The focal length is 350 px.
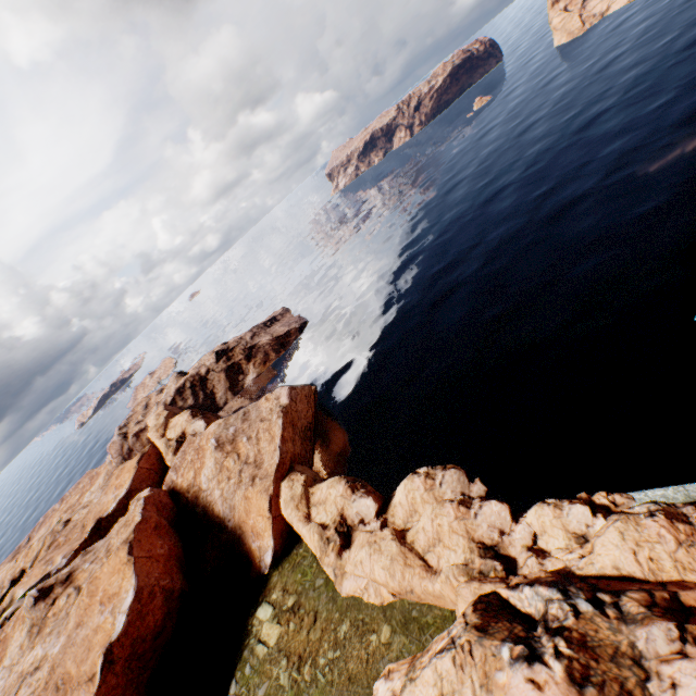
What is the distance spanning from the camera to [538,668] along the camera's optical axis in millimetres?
13719

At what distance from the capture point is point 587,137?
59969mm

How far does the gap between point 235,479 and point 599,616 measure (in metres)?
40.4

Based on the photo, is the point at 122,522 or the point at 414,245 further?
the point at 414,245

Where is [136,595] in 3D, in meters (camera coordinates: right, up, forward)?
(-19.49, -22.79, 32.06)

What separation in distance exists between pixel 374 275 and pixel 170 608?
64.5 m

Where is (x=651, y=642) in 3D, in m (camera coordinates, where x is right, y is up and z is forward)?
(11.74, -11.36, 13.44)

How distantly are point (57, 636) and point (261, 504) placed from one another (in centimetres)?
2332

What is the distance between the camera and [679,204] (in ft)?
123

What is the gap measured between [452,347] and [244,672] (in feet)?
124

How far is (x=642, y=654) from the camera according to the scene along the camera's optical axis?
13305 millimetres

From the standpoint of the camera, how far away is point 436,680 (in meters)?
15.6

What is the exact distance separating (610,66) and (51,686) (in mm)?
129764

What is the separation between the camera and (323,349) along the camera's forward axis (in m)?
68.1

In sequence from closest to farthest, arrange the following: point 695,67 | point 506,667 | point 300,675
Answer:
point 506,667 → point 300,675 → point 695,67

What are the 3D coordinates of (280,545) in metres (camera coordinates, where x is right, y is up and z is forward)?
(-7.15, -20.76, 36.59)

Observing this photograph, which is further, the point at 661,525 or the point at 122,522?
the point at 122,522

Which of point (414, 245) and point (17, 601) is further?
point (414, 245)

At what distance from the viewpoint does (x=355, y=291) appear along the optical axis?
78250 millimetres

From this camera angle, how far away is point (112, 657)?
2859 cm

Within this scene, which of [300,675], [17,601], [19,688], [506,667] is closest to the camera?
[506,667]

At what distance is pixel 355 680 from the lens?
22.8 metres

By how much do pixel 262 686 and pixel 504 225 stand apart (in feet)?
210
